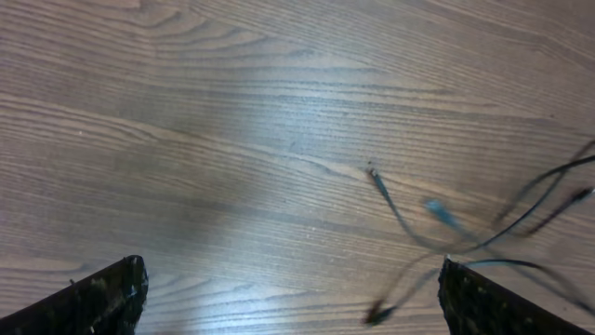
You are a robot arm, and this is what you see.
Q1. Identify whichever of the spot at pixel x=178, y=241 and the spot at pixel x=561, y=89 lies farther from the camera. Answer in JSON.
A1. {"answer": "spot at pixel x=561, y=89"}

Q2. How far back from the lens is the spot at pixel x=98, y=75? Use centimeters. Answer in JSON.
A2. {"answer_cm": 30.7}

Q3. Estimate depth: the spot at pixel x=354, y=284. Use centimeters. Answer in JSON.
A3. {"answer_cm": 39.0}

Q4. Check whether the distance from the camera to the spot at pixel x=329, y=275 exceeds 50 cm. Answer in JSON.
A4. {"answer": false}

